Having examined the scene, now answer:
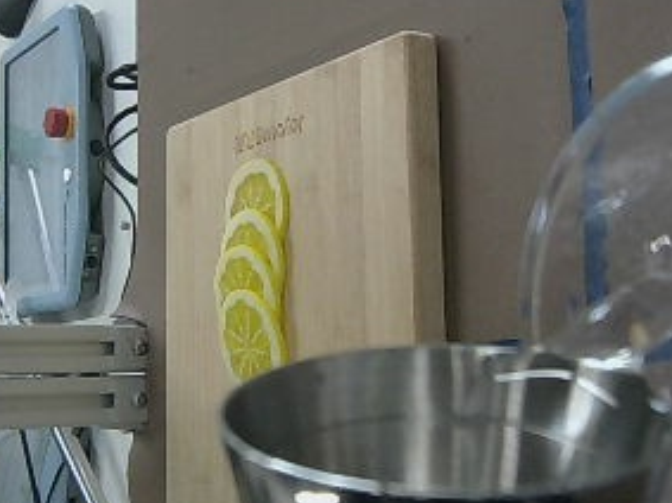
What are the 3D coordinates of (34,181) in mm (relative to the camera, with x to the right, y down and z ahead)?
(-307, -72, 1127)

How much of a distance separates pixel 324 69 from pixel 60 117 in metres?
0.567

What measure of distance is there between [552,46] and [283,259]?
0.603ft

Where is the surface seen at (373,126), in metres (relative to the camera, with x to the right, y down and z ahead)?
(0.017, -0.056, 0.492)

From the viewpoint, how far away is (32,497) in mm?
1077

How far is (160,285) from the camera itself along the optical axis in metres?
0.683

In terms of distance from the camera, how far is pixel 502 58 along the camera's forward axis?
44.8 cm

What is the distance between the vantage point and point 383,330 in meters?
0.480

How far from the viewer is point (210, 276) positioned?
612 millimetres

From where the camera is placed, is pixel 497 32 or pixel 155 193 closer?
pixel 497 32

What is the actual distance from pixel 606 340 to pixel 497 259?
0.289 m

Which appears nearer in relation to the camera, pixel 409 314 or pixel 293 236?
pixel 409 314

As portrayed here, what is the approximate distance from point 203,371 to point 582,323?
1.553 ft

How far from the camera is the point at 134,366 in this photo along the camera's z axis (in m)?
0.695

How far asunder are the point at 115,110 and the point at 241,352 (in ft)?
1.661

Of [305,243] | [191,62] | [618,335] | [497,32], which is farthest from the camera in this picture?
[191,62]

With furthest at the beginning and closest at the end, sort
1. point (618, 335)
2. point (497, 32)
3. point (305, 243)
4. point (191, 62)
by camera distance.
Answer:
1. point (191, 62)
2. point (305, 243)
3. point (497, 32)
4. point (618, 335)

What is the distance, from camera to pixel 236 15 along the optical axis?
0.638 metres

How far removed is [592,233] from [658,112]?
2.0 centimetres

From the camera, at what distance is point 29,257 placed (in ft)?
3.687

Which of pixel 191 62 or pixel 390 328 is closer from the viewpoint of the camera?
pixel 390 328

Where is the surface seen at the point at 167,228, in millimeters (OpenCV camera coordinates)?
(-101, -14, 662)

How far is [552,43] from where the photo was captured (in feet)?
1.395
